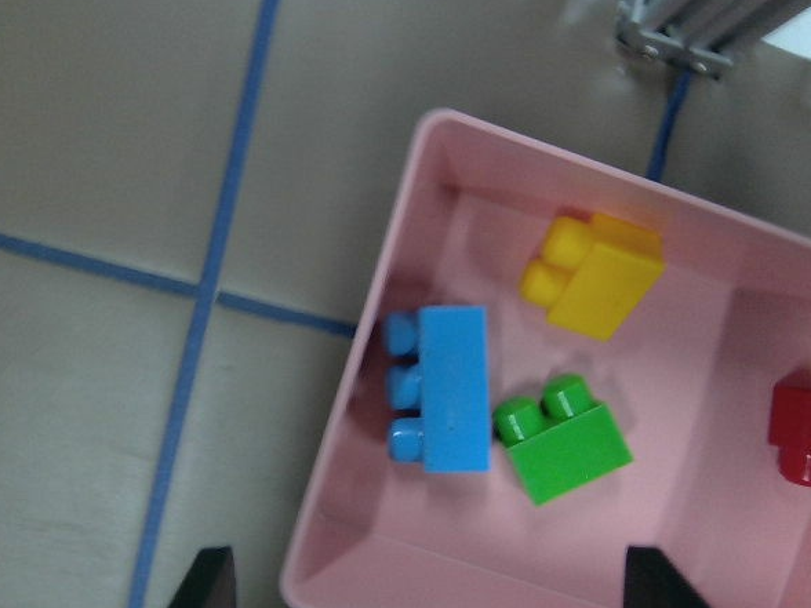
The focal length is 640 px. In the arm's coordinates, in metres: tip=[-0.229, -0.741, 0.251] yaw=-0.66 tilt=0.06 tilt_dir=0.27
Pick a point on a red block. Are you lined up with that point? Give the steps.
Red block: pixel (796, 414)
Where the gripper would land: (391, 401)
Error right in the image: about 0.257 m
Error up in the image: about -0.015 m
Image right, in the arm's axes = (cos(yaw), sin(yaw)) = (cos(-0.66), sin(-0.66)) = (0.790, -0.613)
Image up, in the arm's axes = (-sin(yaw), cos(yaw)) = (0.613, 0.790)
Move = error right * image right + error up * image up = 0.257 * (0.790, -0.613) + (-0.015) * (0.613, 0.790) = (0.194, -0.169) m
Goal = tip + move = (-0.229, -0.741) + (0.194, -0.169) = (-0.035, -0.910) m
Length of the move = sqrt(0.194^2 + (-0.169)^2) = 0.257 m
Lined up (within 0.02 m)? 0.257 >= 0.02, so no
